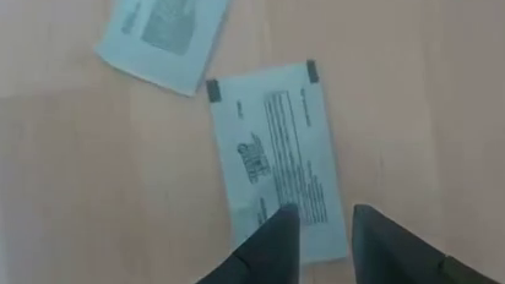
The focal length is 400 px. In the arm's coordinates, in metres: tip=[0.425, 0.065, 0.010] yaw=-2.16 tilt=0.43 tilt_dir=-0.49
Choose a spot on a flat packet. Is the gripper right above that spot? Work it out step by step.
Flat packet: at (289, 194)
Going straight down, the gripper lands at: (321, 227)
Error right in the picture: about -0.009 m
Error up in the picture: about 0.011 m
Picture right, in the arm's axes = (cos(yaw), sin(yaw)) = (cos(-2.16), sin(-2.16)) = (-0.556, -0.831)
Picture up, in the arm's axes = (-sin(yaw), cos(yaw)) = (0.831, -0.556)
Move = error right * picture right + error up * picture up = -0.009 * (-0.556, -0.831) + 0.011 * (0.831, -0.556) = (0.014, 0.001) m
Goal = tip + move = (0.425, 0.065) + (0.014, 0.001) = (0.439, 0.066) m
Length of the move = sqrt(0.014^2 + 0.001^2) = 0.014 m
Lined up (within 0.02 m)? 0.014 < 0.02, so yes
